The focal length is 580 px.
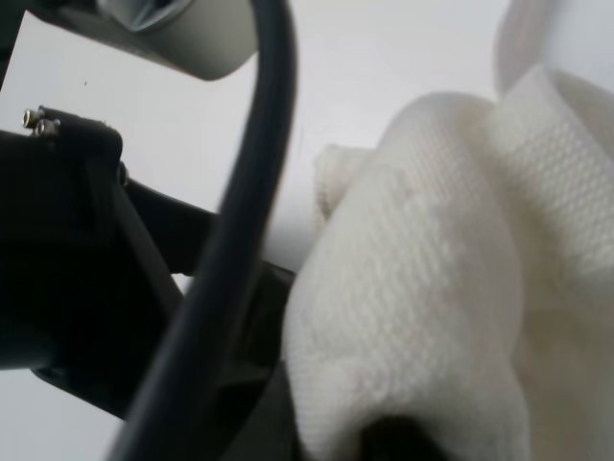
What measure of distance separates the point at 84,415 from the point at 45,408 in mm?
48

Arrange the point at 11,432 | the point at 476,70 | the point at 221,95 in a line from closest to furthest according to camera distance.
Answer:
the point at 476,70, the point at 221,95, the point at 11,432

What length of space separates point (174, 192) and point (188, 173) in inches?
0.59

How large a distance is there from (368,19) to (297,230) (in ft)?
0.302

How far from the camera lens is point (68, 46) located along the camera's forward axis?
1.295ft

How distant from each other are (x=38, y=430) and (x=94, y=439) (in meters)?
0.066

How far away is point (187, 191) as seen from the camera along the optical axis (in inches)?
12.08

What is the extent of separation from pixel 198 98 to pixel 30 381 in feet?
0.760

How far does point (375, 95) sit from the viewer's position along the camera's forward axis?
0.774 ft

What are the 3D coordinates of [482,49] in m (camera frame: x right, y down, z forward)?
(0.061, -0.065, 0.208)

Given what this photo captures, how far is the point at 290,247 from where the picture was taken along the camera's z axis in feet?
0.850

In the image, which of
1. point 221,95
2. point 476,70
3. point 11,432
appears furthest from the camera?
point 11,432

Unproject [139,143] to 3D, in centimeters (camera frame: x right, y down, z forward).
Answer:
(-9.7, -5.1, 33.7)

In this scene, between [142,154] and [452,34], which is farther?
[142,154]

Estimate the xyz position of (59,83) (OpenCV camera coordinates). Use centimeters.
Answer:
(-17.0, -10.2, 40.1)

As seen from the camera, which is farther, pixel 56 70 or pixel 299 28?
pixel 56 70

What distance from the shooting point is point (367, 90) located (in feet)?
0.782

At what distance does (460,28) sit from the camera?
214 millimetres

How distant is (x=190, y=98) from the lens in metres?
0.310

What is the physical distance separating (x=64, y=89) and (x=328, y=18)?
8.78 inches

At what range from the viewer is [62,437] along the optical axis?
365 mm

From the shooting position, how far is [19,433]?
0.400 meters

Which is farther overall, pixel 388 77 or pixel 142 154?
pixel 142 154
